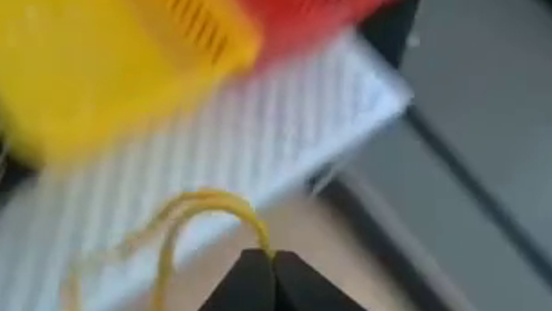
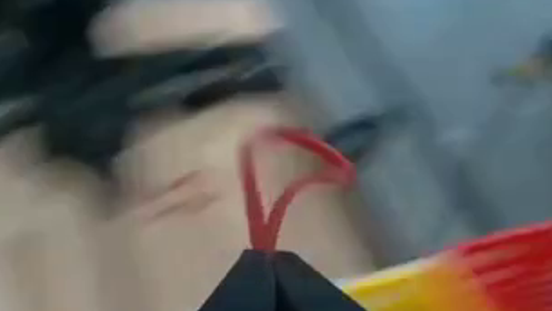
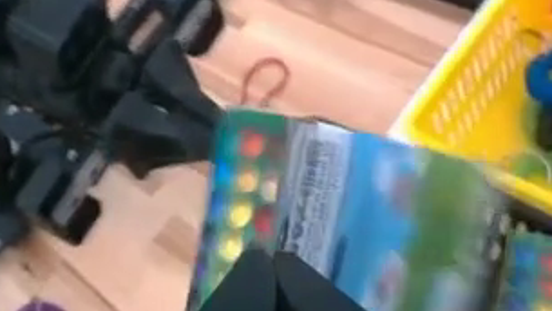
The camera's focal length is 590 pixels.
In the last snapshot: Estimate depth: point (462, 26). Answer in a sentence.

It's roughly 52.2cm from the lens.

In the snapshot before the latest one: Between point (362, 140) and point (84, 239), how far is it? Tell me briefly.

About 31.8cm.

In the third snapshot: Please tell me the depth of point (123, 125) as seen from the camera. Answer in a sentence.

It's 32.3cm away.

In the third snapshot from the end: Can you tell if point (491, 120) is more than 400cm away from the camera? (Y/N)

N.

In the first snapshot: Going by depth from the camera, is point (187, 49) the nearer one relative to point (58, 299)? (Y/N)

N.

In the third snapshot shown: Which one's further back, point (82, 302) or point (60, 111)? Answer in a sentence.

Point (82, 302) lies farther out.

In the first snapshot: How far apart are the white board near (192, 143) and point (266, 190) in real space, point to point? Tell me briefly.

Close to 4.4cm.

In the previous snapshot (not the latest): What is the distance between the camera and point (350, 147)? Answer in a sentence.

I'd say 64.0cm.

